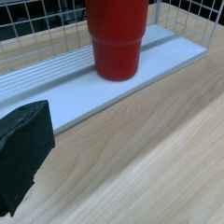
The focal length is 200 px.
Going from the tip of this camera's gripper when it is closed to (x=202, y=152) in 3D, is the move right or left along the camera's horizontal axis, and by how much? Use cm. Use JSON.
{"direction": "right", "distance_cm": 9.5}

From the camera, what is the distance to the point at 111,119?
296mm

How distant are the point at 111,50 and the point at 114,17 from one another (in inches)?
1.89

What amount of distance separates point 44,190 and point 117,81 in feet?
0.628

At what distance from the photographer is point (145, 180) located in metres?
0.231

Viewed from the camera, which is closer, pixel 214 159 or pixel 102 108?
pixel 214 159

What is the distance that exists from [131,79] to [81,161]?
16.0cm

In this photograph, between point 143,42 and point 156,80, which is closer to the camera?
point 156,80

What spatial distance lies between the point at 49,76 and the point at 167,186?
0.253 metres

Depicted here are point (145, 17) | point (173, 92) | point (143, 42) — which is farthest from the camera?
point (143, 42)

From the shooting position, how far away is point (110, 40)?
27.6 centimetres

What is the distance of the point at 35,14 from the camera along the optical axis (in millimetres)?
2063

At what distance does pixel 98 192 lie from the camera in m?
0.224

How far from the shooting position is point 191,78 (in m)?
0.370

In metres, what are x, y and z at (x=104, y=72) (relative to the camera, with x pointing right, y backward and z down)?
(-0.010, -0.325, -0.063)

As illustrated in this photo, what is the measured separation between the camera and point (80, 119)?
0.954 ft

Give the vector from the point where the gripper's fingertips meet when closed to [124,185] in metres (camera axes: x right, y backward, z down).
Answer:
(-0.010, -0.118, 0.080)

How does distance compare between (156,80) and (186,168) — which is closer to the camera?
(186,168)

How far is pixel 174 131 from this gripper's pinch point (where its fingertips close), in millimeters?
185

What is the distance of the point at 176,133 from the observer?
0.277 m

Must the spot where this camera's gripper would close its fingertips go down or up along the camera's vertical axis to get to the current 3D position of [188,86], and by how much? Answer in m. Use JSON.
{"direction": "up", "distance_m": 0.049}

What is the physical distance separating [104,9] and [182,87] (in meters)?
0.186

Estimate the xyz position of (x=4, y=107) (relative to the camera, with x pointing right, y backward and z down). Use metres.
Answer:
(-0.148, -0.303, -0.006)

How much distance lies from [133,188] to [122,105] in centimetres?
13.1

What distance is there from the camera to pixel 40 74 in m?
0.353

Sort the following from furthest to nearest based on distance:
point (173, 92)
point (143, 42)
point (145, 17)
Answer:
point (143, 42)
point (173, 92)
point (145, 17)

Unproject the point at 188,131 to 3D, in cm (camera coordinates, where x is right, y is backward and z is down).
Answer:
(11.1, -27.9, 2.9)
